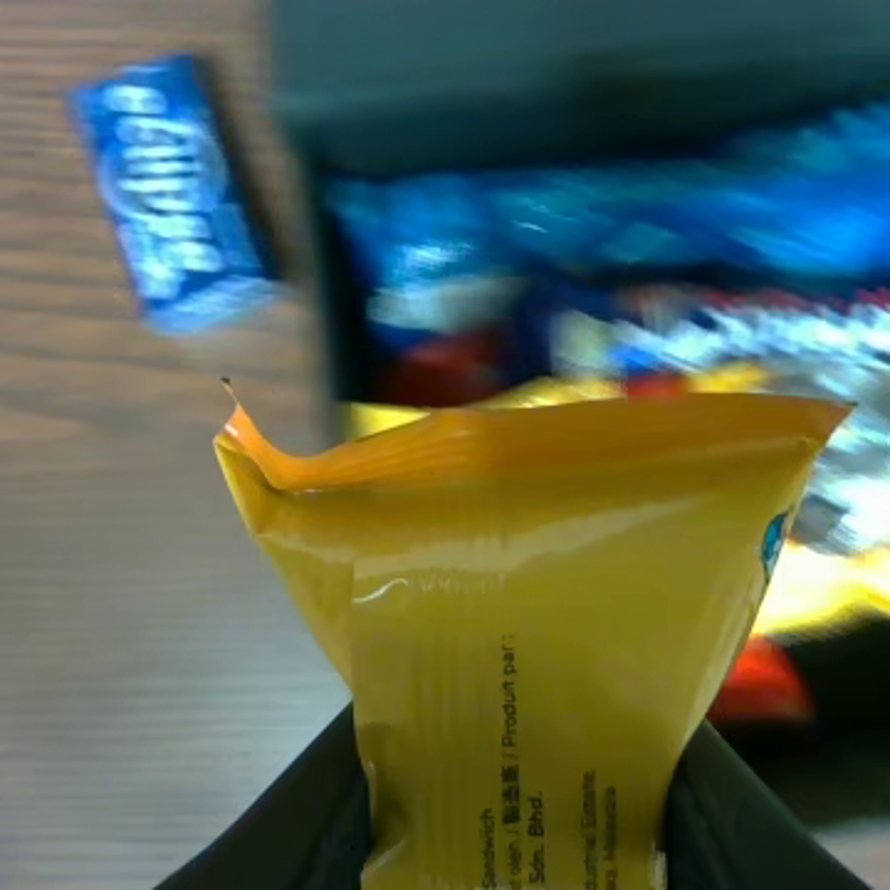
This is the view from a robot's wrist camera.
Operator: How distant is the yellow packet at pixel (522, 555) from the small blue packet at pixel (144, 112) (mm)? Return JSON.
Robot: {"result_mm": 226}
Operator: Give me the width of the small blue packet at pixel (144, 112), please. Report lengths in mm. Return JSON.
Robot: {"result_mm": 37}
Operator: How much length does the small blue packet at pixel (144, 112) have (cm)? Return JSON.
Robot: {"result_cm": 8.1}
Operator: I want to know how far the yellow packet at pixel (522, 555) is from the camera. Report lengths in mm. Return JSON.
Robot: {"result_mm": 72}
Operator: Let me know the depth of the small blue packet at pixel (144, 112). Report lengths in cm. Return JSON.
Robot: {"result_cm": 23.6}
